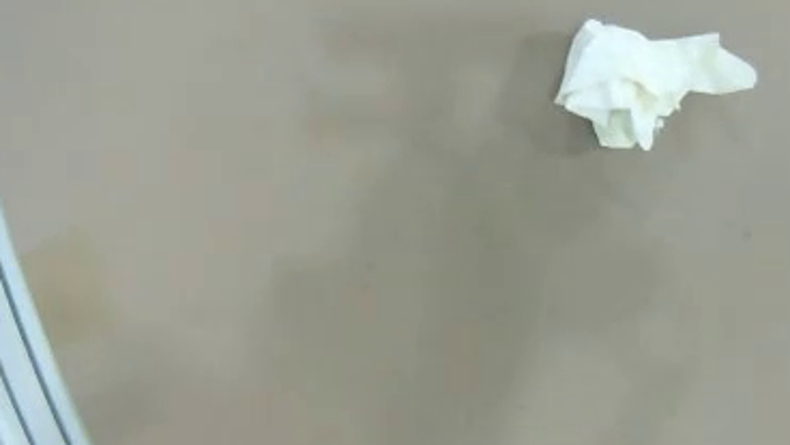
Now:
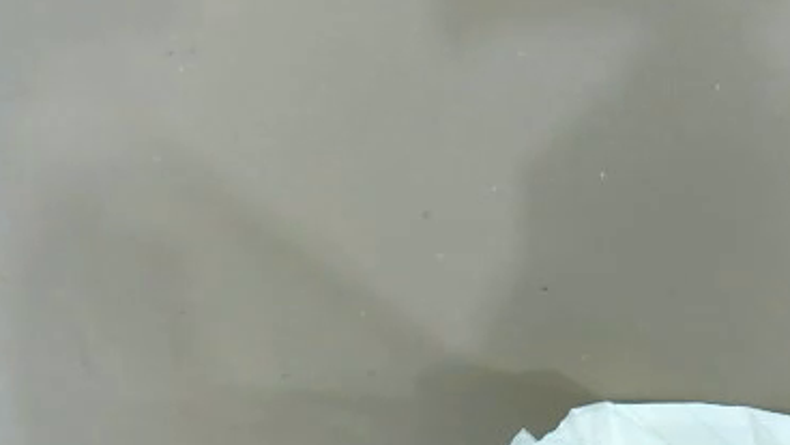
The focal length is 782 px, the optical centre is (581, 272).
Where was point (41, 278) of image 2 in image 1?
[285, 43]
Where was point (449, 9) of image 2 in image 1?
out of view
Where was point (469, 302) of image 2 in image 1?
[541, 6]
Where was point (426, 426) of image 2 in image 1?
[524, 77]
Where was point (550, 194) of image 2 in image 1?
out of view
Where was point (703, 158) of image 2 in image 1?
out of view
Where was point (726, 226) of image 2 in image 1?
out of view
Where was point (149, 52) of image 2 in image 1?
out of view
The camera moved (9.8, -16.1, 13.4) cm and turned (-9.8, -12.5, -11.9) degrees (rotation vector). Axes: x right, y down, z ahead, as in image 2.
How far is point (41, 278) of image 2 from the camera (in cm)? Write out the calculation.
Same point in image 1: (285, 43)
Lens distortion: too large to triangulate
Estimated depth ~ 15.4 cm
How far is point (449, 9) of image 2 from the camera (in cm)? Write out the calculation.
Same point in image 1: out of view, so can't triangulate
Estimated depth ~ 12.8 cm
